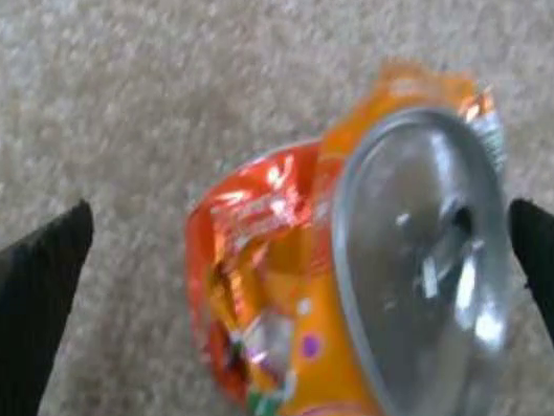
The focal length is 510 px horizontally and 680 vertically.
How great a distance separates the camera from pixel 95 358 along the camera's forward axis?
13.1cm

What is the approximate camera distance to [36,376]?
93 mm

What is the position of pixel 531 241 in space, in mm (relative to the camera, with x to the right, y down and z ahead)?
(58, 6, 116)

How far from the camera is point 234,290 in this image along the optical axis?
11.2 centimetres

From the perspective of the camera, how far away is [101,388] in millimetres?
129

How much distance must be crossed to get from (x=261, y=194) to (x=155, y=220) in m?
0.043

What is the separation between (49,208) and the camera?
0.145 meters

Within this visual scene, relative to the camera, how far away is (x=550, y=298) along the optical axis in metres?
0.109

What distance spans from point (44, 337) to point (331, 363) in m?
0.056

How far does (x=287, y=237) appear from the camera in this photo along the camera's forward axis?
0.113 m

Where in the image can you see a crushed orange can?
(351, 307)

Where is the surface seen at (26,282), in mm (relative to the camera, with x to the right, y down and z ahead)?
(-46, 10, 91)

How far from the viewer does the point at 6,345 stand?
84mm
